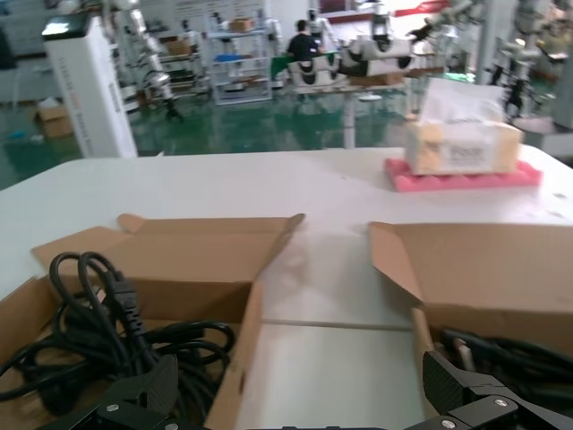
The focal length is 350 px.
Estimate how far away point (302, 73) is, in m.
1.887
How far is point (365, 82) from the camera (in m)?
1.722
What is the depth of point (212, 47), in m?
5.773
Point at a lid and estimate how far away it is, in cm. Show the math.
Pixel: (226, 250)
Edges: (36, 247), (281, 249)
Size in pixels = √((281 - 36)² + (249 - 247)²) = 245 px
Physical size ≈ 28.9 cm
Depth = focal length × physical size / size in pixels = 350 × 28.9 / 245 = 41.3 cm
